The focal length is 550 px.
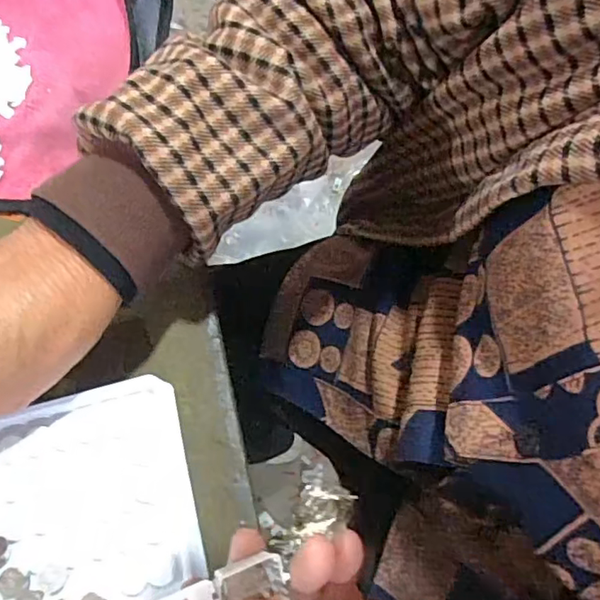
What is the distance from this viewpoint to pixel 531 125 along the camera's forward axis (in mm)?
238

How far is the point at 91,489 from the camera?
24.8 cm

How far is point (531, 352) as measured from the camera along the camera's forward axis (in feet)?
0.781

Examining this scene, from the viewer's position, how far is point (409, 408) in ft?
1.057

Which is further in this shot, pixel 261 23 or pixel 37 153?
pixel 37 153

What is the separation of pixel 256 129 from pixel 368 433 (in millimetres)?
231

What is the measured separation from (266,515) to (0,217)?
727 mm

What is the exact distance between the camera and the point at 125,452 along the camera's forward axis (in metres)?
0.257

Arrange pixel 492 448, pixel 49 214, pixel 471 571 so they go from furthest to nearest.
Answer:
pixel 471 571
pixel 492 448
pixel 49 214

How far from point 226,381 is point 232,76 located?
151 millimetres

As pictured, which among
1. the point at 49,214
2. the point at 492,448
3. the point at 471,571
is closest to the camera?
the point at 49,214

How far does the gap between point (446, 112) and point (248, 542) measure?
0.227 m

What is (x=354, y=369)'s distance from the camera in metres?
0.423

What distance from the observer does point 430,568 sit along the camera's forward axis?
14.08 inches

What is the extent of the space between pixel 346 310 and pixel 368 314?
2.4cm

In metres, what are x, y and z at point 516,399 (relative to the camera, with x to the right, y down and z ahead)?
(0.095, 0.043, 0.252)

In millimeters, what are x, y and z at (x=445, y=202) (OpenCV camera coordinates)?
(89, -61, 339)

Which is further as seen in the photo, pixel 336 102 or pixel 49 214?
pixel 336 102

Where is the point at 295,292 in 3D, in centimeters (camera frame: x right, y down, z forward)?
(-0.4, -0.9, 47.4)

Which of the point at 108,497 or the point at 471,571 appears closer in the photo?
the point at 108,497

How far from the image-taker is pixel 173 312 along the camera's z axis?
0.301 meters

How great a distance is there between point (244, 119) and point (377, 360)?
0.205 meters

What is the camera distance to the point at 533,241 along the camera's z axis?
0.753 feet
